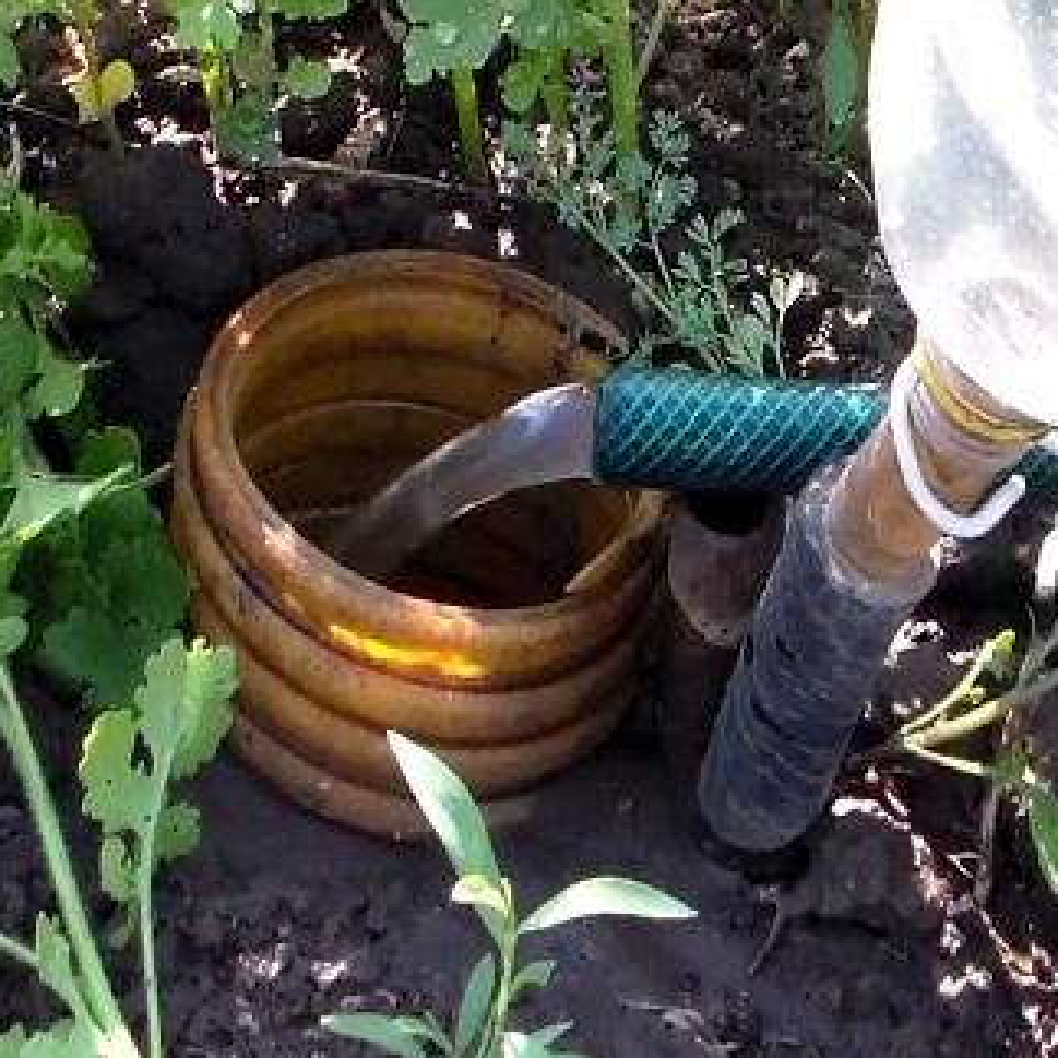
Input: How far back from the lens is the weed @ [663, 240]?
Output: About 1.146 meters.
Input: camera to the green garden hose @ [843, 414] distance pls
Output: About 1.022 meters.
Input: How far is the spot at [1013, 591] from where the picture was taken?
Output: About 1.089 meters.
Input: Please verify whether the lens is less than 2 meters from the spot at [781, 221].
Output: Yep.
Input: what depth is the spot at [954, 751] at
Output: About 1.071 meters.
